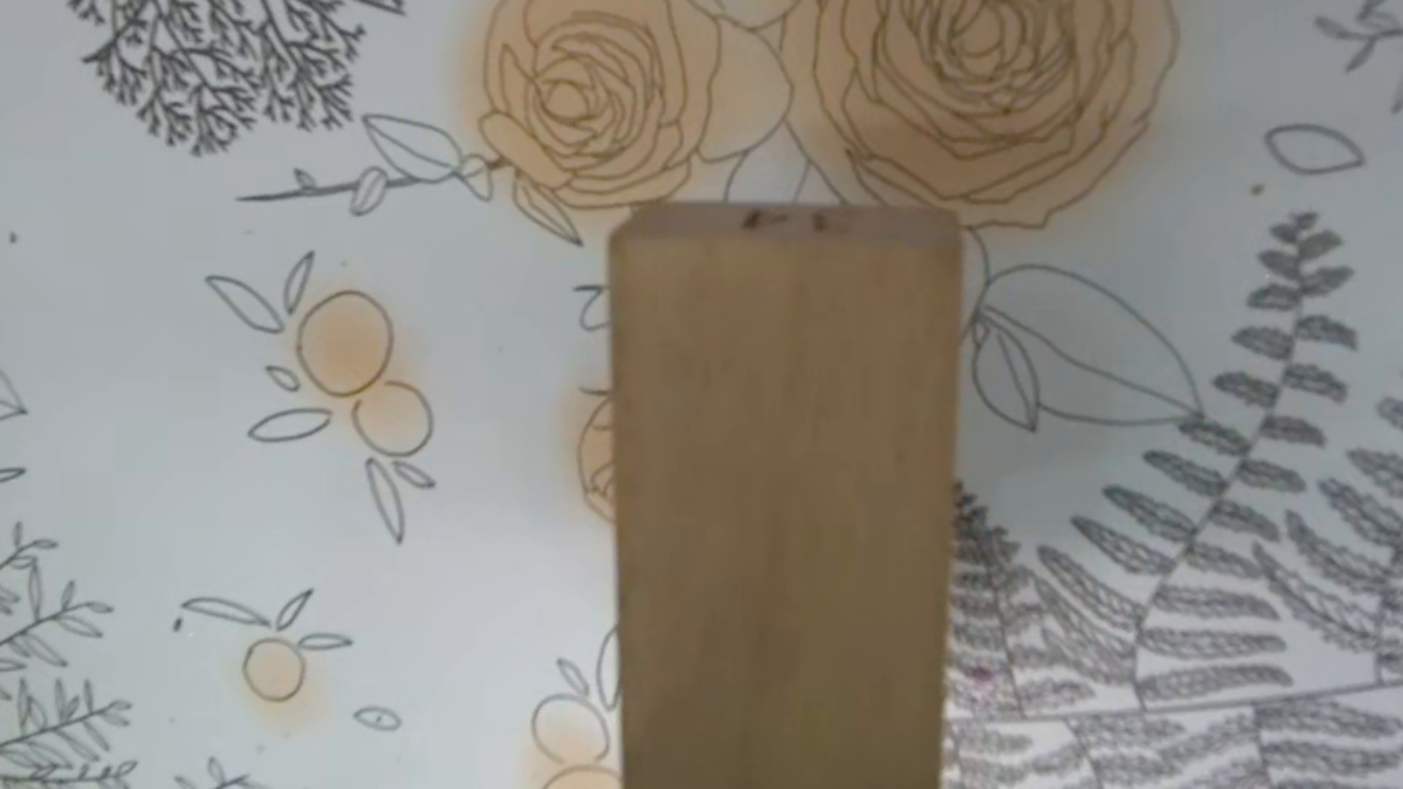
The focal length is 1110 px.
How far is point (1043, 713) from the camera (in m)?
0.128
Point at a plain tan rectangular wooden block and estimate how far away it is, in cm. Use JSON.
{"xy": [788, 311], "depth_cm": 7.8}
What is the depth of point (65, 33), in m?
0.133
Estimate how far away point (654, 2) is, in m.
0.122
